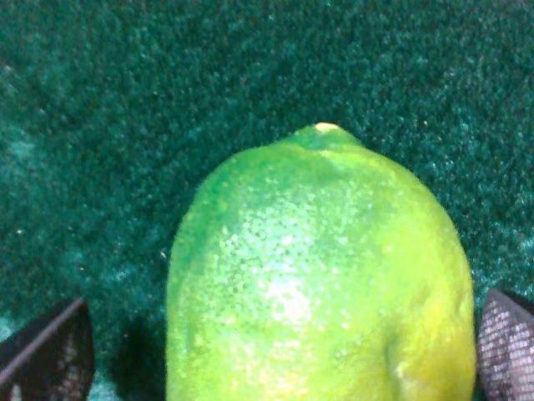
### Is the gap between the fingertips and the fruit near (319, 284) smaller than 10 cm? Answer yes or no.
yes

